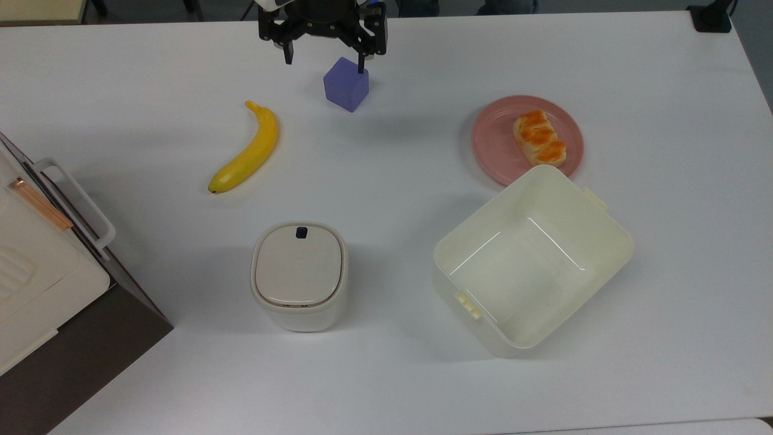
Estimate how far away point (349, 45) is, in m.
0.632
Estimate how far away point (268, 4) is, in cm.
49.8
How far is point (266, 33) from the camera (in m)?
0.636
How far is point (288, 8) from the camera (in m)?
0.597
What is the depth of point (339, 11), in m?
0.565
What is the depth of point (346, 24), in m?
0.610
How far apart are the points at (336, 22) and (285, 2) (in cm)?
6.0
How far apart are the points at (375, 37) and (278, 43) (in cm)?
12.0
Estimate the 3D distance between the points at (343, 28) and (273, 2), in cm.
13.1
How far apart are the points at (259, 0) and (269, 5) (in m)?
0.010
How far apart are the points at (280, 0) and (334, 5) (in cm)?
7.0
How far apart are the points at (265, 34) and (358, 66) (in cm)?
11.8
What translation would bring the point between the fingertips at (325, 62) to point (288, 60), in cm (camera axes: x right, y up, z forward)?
-4.4, -0.1, -1.4
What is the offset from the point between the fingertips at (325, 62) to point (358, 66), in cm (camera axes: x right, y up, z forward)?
4.4, -1.0, -1.7
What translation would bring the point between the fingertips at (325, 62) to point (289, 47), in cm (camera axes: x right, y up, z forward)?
-4.2, 1.2, -2.4
